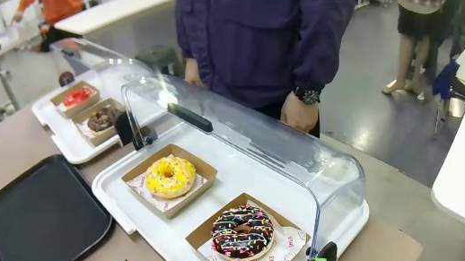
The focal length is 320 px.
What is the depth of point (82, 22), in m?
1.727
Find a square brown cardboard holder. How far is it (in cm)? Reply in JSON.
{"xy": [205, 169], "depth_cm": 60.3}
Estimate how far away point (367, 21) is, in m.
3.722
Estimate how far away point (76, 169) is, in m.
0.682
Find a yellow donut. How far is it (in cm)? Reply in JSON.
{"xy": [171, 176], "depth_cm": 60.3}
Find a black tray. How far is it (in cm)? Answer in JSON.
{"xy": [45, 221], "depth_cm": 57.4}
